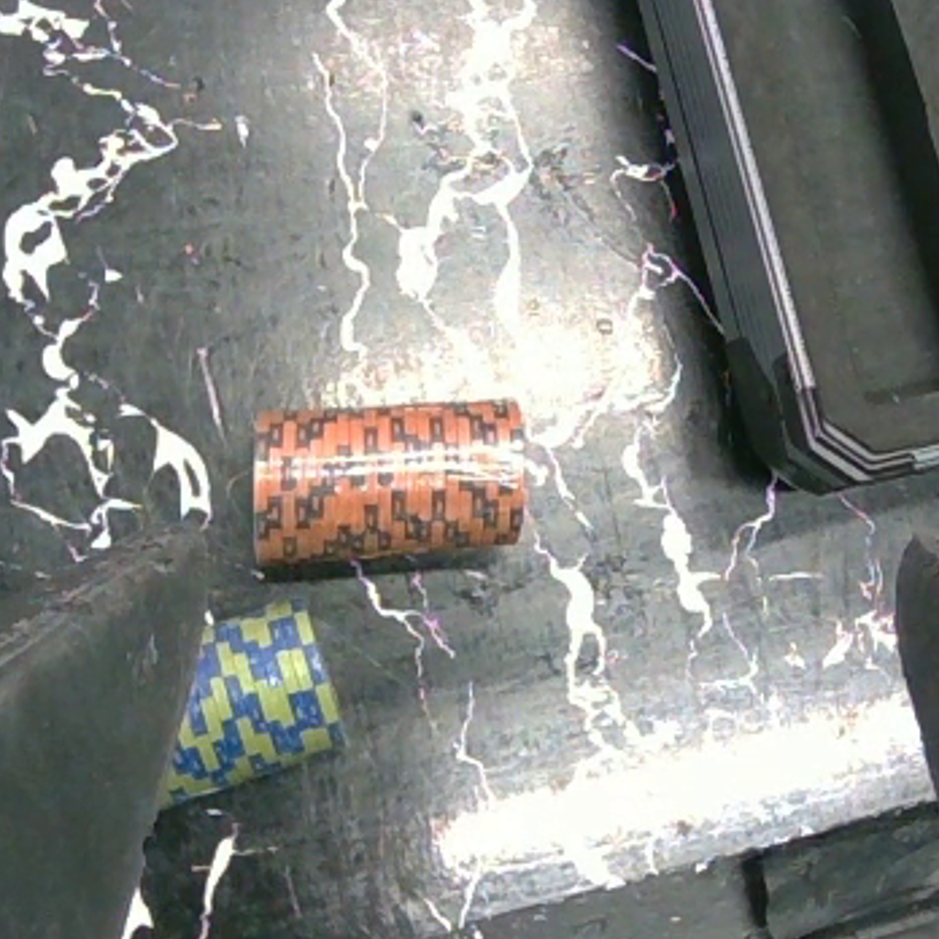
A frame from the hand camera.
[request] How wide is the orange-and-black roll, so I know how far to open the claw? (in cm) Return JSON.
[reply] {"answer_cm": 3.7}
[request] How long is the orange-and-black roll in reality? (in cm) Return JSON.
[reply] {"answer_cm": 6.7}
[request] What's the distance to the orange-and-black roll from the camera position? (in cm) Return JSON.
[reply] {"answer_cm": 29.0}
